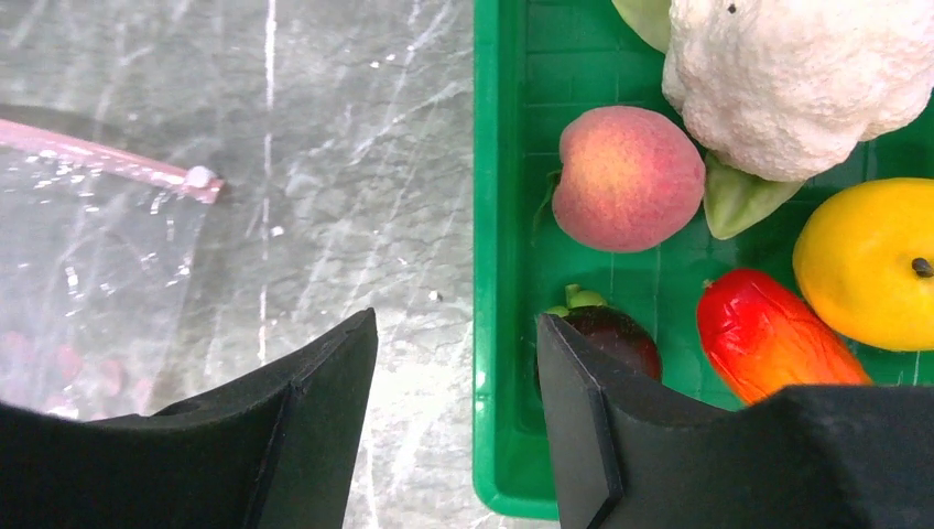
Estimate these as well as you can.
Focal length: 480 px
(1) Of the cauliflower at (x=799, y=76) and the pink zipper at (x=28, y=138), which one is closer to the gripper's fingertips?
Solution: cauliflower
(2) If the robot picked up the cauliflower at (x=799, y=76), which horizontal direction would it need to carry it to reach the green tray at (x=565, y=63)?
Solution: left
(3) If the cauliflower at (x=799, y=76) stays put, does the green tray at (x=565, y=63) need a nudge closer to the camera or farther from the camera to meet it?
Solution: closer
